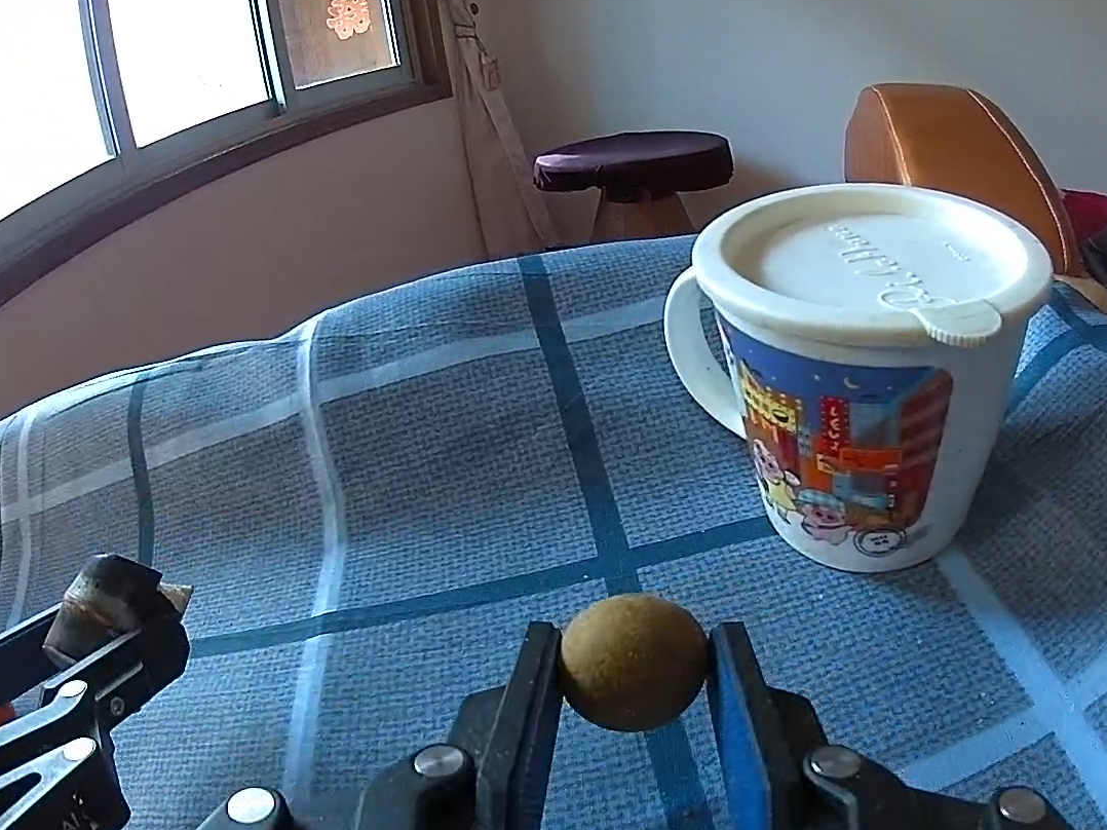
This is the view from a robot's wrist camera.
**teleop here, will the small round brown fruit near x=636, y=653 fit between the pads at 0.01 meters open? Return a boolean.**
False

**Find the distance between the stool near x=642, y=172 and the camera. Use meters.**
1.639 meters.

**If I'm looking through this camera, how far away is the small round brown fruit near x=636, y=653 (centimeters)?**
10.4 centimeters.

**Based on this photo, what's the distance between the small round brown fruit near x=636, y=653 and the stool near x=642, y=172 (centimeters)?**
177.8 centimeters.

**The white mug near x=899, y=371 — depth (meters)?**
0.129 meters.

